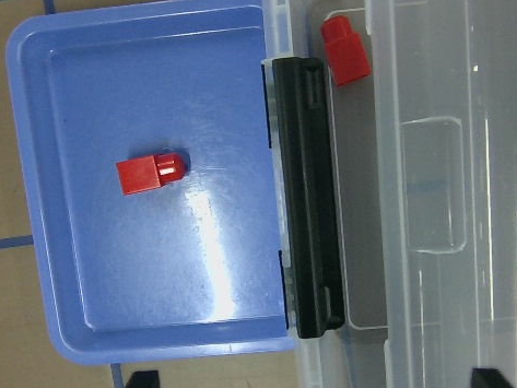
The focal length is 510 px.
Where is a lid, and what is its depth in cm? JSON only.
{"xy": [163, 272], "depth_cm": 50.5}
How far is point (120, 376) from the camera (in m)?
0.522
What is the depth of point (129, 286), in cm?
50.8
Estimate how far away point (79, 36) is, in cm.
46.9
